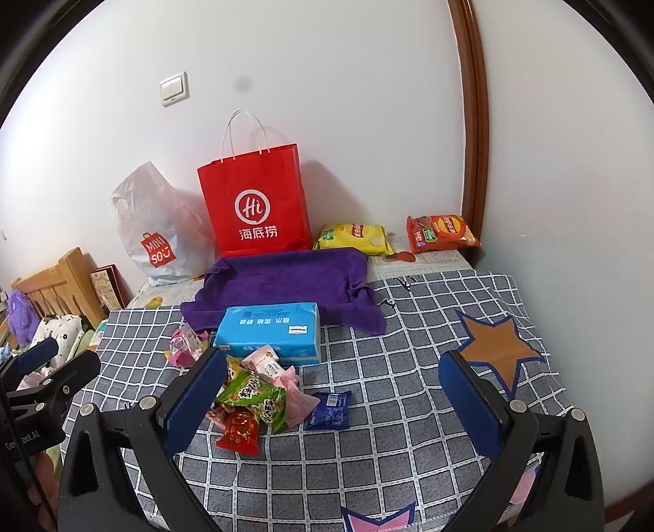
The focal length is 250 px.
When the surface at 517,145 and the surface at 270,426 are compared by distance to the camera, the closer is the surface at 270,426.
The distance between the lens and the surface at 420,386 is 30.6 centimetres.
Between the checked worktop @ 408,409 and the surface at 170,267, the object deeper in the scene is the surface at 170,267.
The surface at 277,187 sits 50.0 centimetres from the camera.
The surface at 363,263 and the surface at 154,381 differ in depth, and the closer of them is the surface at 154,381.
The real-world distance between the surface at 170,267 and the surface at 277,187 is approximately 34.4 centimetres.
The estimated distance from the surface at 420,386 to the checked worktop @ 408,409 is 4.1 centimetres.
